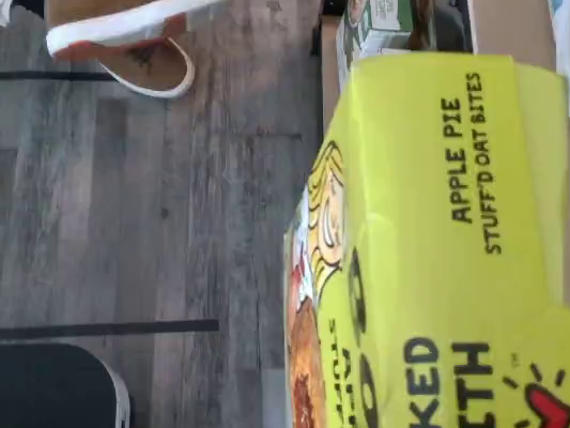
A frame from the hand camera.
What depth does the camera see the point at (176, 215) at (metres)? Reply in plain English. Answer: Estimated at 1.114 metres.
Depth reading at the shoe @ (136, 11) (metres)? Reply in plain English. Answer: Approximately 1.044 metres.
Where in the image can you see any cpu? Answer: I'd need a view that shows the cpu, and this one doesn't.
